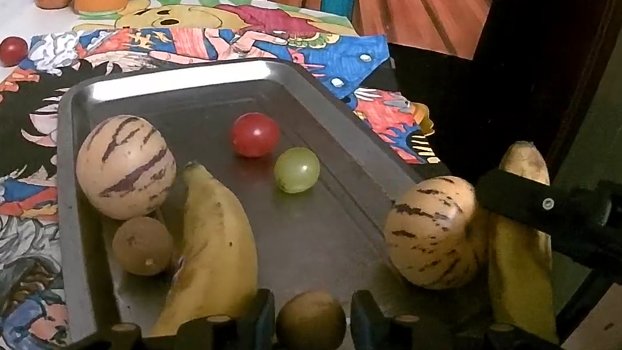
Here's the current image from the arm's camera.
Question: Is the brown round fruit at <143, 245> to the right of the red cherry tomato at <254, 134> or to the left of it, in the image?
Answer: left

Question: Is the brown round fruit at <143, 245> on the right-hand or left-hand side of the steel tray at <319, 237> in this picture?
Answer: left

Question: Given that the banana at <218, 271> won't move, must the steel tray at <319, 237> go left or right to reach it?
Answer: left

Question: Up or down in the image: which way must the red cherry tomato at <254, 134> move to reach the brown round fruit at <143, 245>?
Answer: down

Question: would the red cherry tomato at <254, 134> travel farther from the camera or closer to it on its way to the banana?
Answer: closer

